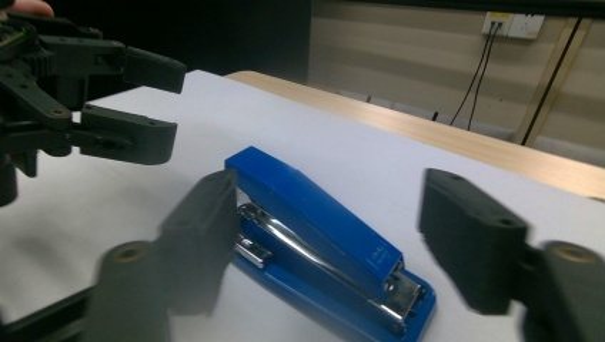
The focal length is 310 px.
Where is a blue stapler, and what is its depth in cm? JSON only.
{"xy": [314, 252], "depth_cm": 16.9}
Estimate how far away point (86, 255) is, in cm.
20.0
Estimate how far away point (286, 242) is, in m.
0.177
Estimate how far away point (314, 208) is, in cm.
16.0
